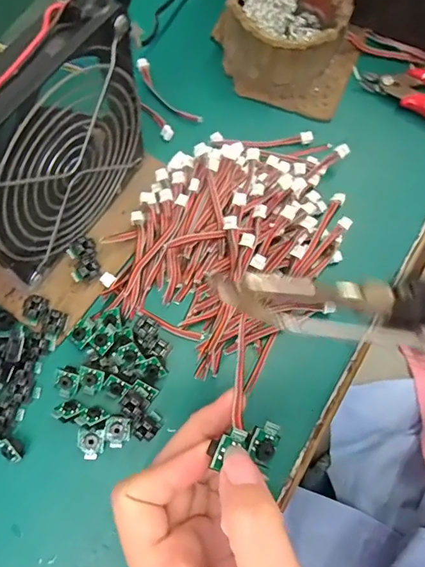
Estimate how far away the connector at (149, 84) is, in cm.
32.7
